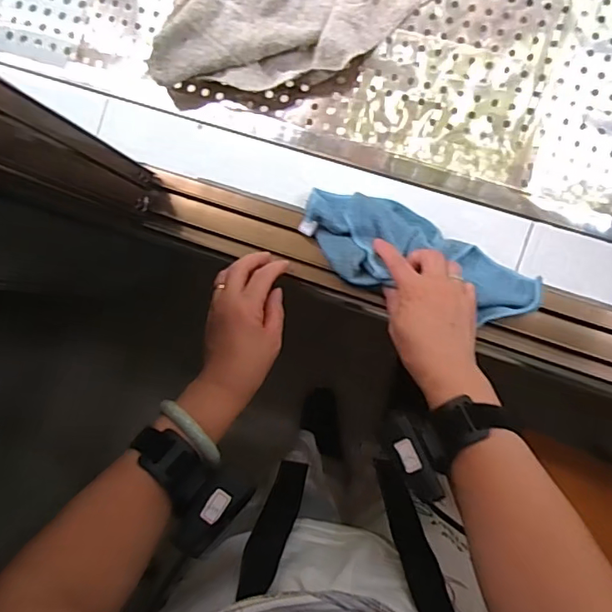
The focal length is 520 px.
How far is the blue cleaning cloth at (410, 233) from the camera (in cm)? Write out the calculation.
Edge pixels: (302, 222), (541, 295)
Real size ≈ 24.9 cm
Apparent size = √((541 - 302)² + (295 - 222)²) = 250 px
Depth = focal length × real size / apparent size = 520 × 24.9 / 250 = 51.8 cm
